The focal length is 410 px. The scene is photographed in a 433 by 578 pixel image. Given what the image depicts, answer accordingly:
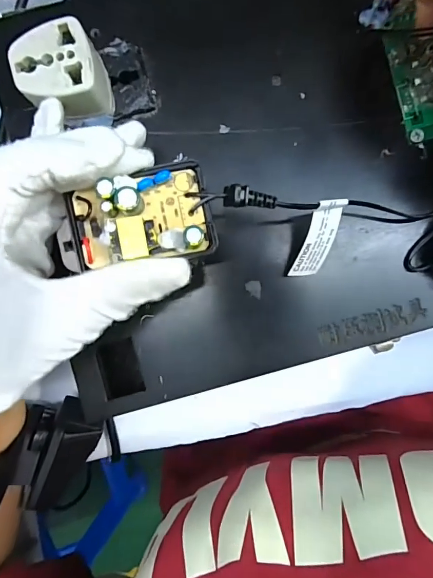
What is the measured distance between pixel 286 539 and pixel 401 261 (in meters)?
0.159

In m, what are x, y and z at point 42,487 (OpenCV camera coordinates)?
(-0.103, 0.117, 0.248)

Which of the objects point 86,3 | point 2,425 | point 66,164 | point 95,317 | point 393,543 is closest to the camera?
point 66,164

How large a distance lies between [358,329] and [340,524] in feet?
0.327

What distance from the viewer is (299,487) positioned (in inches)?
9.07

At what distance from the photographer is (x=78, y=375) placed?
8.90 inches

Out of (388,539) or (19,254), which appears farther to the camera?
(388,539)

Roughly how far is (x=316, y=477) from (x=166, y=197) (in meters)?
0.176

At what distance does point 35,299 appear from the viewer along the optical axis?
0.514 feet

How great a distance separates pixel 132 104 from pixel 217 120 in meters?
0.046

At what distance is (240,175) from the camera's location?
0.222 metres

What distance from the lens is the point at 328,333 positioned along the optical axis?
22.4 cm

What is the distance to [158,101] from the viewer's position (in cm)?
22.2

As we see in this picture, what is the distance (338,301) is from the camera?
0.223 metres

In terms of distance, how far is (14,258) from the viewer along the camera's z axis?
0.509 ft

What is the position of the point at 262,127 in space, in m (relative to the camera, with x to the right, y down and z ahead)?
(0.025, -0.089, 0.222)

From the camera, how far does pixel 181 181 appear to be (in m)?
0.172

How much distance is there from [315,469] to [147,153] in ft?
0.638

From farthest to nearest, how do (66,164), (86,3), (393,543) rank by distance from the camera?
(86,3) → (393,543) → (66,164)

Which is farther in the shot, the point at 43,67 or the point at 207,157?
the point at 207,157

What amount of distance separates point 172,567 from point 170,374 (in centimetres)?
10.0

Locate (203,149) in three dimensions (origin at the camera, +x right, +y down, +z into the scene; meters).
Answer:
(-0.007, -0.076, 0.220)

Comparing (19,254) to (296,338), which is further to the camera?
(296,338)
